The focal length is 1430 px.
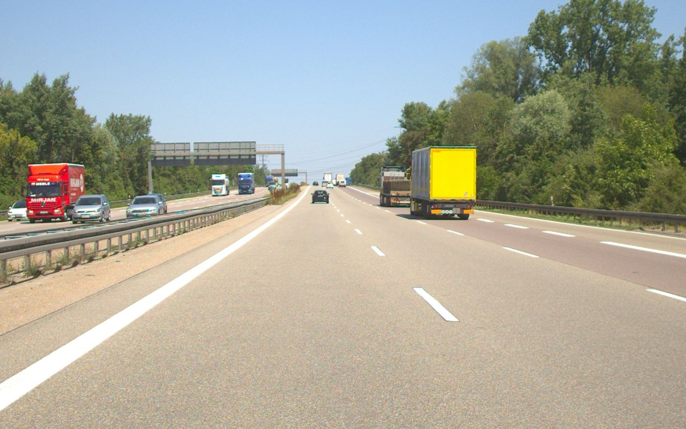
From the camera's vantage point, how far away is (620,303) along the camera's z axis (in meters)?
20.3

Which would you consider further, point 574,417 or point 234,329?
point 234,329

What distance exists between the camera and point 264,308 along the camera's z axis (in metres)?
18.7

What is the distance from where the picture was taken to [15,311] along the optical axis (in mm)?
18043

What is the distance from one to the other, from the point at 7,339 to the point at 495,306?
737cm

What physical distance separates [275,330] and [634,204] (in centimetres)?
6280

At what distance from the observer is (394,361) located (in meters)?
12.9

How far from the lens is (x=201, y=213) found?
53.3m

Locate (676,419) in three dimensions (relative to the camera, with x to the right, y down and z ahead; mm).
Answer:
(2297, 1403, 9844)

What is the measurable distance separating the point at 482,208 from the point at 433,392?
6729 cm

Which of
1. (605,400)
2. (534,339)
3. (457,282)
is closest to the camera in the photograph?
(605,400)

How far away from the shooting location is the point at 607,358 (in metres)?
13.5

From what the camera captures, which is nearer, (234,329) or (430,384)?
(430,384)

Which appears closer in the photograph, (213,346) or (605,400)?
(605,400)

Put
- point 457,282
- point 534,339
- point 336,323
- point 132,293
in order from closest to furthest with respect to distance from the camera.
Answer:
point 534,339, point 336,323, point 132,293, point 457,282

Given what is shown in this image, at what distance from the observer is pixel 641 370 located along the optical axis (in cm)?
1248

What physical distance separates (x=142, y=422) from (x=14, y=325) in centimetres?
707

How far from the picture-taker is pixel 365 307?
748 inches

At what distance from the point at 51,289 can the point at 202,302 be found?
3646 millimetres

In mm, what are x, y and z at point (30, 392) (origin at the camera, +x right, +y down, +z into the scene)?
(-2431, 1379, 11098)

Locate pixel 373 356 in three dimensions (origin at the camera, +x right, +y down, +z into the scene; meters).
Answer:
(0.29, 1.32, 13.31)

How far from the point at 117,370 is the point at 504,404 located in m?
3.54

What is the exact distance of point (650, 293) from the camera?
22344mm
